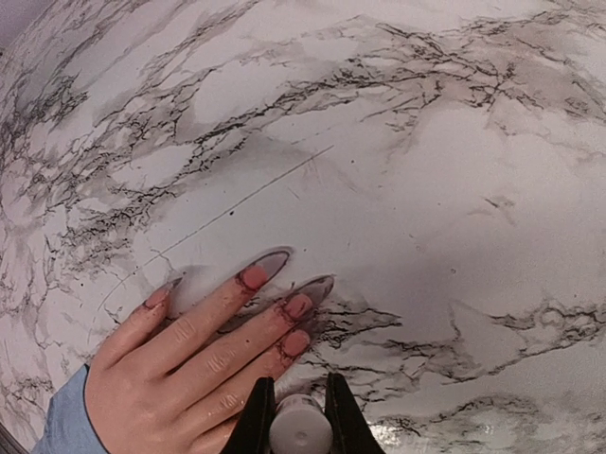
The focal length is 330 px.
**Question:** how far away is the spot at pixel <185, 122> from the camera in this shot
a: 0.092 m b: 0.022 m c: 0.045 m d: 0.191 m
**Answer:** d

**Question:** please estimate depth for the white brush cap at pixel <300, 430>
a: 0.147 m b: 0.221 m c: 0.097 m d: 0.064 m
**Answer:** d

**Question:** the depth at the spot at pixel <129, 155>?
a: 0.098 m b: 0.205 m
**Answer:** b

